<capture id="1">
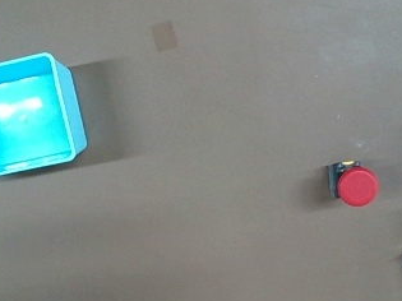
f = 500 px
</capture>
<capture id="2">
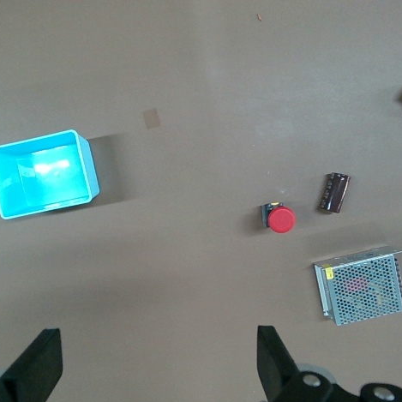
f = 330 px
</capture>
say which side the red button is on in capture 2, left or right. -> right
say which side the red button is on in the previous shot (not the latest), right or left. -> right
